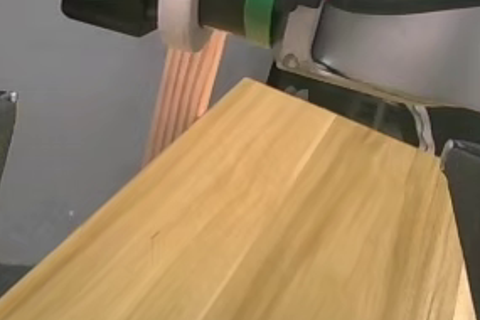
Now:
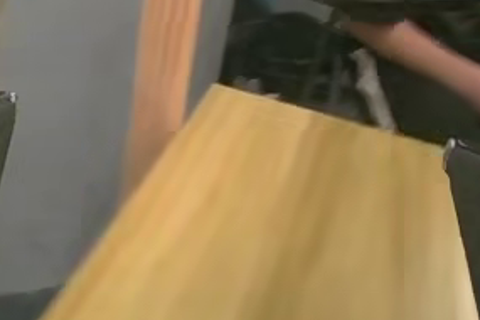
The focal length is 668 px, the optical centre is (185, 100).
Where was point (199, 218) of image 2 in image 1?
[204, 198]
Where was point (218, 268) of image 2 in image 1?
[212, 247]
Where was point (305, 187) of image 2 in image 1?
[316, 186]
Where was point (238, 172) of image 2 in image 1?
[252, 162]
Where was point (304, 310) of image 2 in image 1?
[288, 299]
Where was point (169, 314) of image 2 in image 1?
[155, 281]
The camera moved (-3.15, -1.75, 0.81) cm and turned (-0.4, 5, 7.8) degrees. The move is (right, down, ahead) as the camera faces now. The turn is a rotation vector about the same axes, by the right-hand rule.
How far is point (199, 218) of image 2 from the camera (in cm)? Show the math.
In image 1: (204, 198)
Lens distortion: small
Without the rotation = (204, 198) rotated by (0.4, -5, -7.8) degrees = (159, 194)
Shift in x = 159 - 199 = -40 px
Pixels from centre = 159 - 185 = -26 px
Depth = (focal length * move right - pixels from centre * move ahead) / shift = (668 * (-3.15) - (-26) * 0.81) / (-40) = (-2104.2 - (-21.06)) / (-40) = -2083.14 / (-40) = 52.1 cm
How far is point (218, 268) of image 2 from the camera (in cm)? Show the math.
In image 1: (212, 247)
Lens distortion: small
Without the rotation = (212, 247) rotated by (0.4, -5, -7.8) degrees = (173, 241)
Shift in x = 173 - 218 = -45 px
Pixels from centre = 173 - 185 = -12 px
Depth = (focal length * move right - pixels from centre * move ahead) / shift = (668 * (-3.15) - (-12) * 0.81) / (-45) = (-2104.2 - (-9.72)) / (-45) = -2094.48 / (-45) = 46.5 cm
